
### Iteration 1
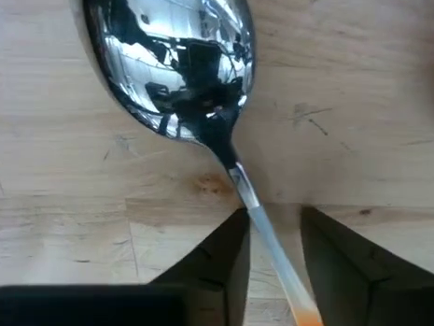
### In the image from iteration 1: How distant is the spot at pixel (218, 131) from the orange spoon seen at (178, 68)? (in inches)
0.8 inches


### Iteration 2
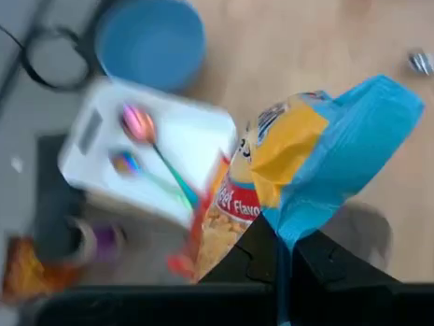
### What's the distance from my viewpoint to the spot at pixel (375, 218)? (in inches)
12.3 inches

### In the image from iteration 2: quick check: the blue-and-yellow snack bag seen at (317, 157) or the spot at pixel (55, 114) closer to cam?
the blue-and-yellow snack bag seen at (317, 157)

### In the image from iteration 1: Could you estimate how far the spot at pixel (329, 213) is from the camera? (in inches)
4.0 inches

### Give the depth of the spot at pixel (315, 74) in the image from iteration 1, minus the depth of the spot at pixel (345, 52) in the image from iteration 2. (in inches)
-14.1 inches

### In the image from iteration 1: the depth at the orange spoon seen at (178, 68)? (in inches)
3.0 inches

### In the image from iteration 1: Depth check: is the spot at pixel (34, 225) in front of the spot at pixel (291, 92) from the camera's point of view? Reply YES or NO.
NO

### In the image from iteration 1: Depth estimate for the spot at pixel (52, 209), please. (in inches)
4.5 inches

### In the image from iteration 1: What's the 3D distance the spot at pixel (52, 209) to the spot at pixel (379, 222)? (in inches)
4.6 inches

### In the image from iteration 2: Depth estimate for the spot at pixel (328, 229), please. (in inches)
15.2 inches

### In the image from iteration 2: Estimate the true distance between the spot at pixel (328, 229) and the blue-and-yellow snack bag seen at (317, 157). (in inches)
13.7 inches

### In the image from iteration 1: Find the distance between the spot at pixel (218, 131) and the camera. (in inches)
3.3 inches

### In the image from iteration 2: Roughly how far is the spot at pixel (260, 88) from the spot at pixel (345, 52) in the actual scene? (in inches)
5.5 inches

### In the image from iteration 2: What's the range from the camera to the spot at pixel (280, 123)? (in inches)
3.5 inches

